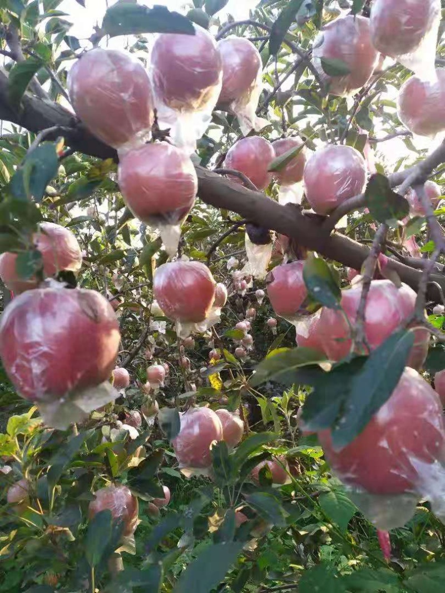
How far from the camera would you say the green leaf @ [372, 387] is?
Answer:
Maybe 0.507 m.
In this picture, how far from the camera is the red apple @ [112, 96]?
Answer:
It's roughly 0.683 m from the lens.
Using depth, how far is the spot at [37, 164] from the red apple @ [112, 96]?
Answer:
The distance is about 0.118 m.
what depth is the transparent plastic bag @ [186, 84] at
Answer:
Estimated at 0.730 m.
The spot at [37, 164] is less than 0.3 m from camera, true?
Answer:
Nope
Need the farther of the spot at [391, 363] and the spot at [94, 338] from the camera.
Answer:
It's the spot at [94, 338].
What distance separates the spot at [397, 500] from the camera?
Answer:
0.565 m or so.
